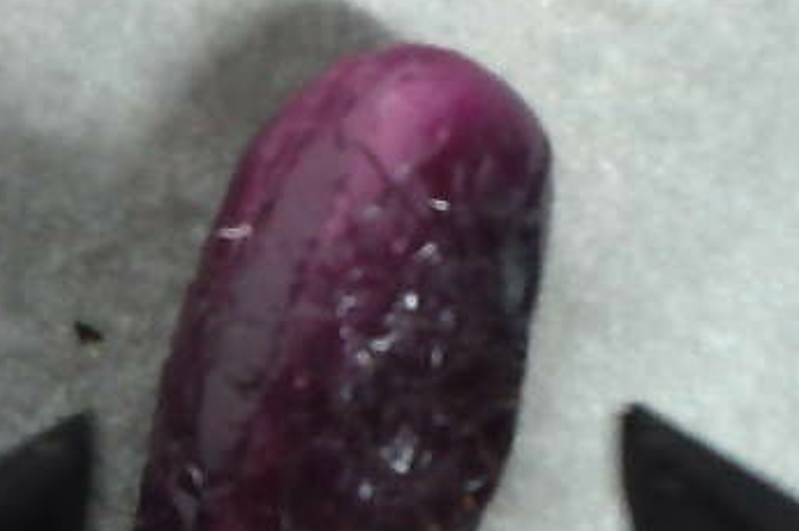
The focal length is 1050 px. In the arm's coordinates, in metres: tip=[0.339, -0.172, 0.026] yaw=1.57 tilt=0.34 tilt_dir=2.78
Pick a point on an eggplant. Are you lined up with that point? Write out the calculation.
Eggplant: at (340, 412)
Spot straight below the gripper: (356, 442)
Offset right in the image ~ -0.004 m
Offset up in the image ~ 0.008 m
Image right, in the arm's axes = (cos(yaw), sin(yaw)) = (cos(1.57), sin(1.57)) = (0.001, 1.000)
Image up, in the arm's axes = (-sin(yaw), cos(yaw)) = (-1.000, 0.001)
Move = offset right * image right + offset up * image up = -0.004 * (0.001, 1.000) + 0.008 * (-1.000, 0.001) = (-0.008, -0.004) m
Target = tip + move = (0.339, -0.172) + (-0.008, -0.004) = (0.331, -0.176) m
Distance to move = sqrt((-0.008)**2 + (-0.004)**2) = 0.009 m
Lined up (within 0.02 m)? 0.009 < 0.02, so yes
